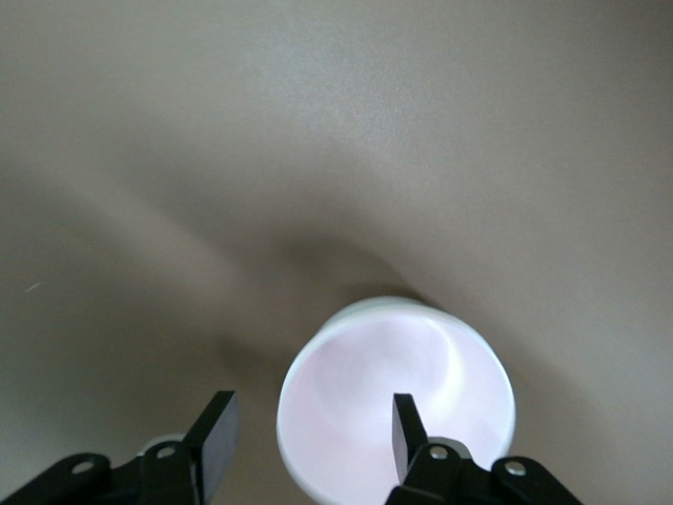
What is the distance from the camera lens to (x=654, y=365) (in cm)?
25.9

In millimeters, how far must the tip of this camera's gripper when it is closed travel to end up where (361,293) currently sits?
91

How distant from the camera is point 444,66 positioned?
8.32 inches

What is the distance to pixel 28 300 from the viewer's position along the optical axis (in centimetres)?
23.7

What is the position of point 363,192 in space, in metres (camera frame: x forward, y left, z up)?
(0.227, -0.013, 0.036)

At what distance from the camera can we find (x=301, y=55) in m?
0.208

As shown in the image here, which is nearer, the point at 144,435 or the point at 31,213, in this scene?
the point at 31,213

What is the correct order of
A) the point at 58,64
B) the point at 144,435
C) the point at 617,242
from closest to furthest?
the point at 58,64, the point at 617,242, the point at 144,435

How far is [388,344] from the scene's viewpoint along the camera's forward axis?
0.796 feet

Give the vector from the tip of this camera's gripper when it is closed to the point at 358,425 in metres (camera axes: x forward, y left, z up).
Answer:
(0.082, -0.021, -0.040)

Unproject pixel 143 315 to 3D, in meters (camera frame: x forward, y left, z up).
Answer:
(0.241, 0.117, -0.034)

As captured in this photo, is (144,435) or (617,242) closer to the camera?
(617,242)

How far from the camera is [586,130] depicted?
0.726ft

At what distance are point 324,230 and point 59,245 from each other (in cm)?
15.1

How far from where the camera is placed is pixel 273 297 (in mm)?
241

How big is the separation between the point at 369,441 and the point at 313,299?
3.66 inches

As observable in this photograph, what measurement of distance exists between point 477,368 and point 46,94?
10.71 inches

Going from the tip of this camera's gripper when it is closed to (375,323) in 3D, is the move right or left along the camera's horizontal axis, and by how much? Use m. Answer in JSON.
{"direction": "right", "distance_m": 0.032}

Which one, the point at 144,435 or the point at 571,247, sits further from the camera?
the point at 144,435

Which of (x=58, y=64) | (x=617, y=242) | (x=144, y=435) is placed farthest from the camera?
(x=144, y=435)

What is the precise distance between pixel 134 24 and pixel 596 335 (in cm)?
31.5

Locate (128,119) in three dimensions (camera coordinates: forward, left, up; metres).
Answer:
(0.214, 0.112, 0.073)

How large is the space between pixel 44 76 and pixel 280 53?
12.1cm

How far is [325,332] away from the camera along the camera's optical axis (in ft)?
0.697

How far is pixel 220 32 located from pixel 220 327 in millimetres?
162

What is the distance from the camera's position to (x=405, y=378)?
0.812ft

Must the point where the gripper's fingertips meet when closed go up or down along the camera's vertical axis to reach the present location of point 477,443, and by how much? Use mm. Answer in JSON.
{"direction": "down", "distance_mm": 39}
